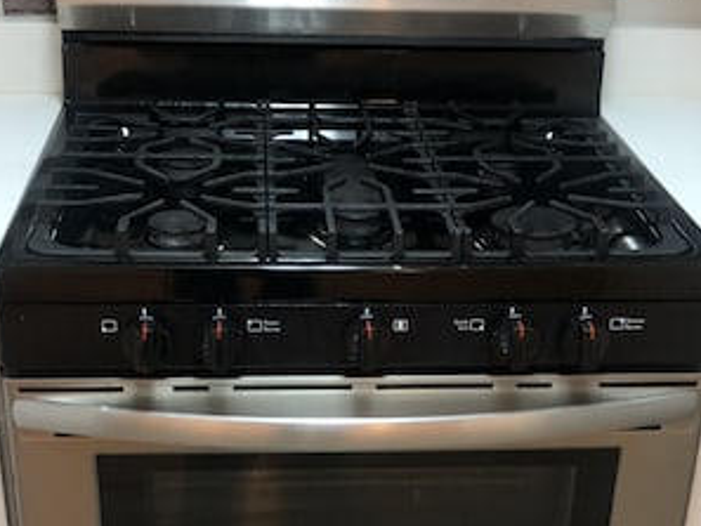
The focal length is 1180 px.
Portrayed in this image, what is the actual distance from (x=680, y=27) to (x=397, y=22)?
0.42 metres

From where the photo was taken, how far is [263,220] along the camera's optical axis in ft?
4.01

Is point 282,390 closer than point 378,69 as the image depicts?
Yes

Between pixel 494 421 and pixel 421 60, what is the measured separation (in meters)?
0.64

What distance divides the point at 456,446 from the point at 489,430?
4cm

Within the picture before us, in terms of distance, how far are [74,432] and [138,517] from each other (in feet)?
0.44

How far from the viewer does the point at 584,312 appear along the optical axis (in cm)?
119

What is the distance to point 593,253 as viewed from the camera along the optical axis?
3.94 ft

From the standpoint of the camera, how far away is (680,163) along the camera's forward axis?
149cm

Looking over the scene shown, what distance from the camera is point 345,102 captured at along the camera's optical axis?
1.66 m

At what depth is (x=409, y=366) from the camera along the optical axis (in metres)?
1.20

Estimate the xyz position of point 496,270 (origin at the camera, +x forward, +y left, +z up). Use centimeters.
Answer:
(117, -14, -1)

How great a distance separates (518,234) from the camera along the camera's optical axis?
1194mm

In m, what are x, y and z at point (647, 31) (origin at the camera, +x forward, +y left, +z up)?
(1.71, -0.42, 0.32)

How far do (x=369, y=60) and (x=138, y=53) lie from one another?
0.31 metres

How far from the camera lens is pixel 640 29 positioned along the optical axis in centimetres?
171

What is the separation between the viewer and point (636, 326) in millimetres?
1204

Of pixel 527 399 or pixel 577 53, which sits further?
pixel 577 53

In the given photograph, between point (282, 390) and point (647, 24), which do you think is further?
point (647, 24)

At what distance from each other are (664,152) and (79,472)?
84 centimetres

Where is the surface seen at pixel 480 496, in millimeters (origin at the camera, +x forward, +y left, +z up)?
(1276, -142, -255)
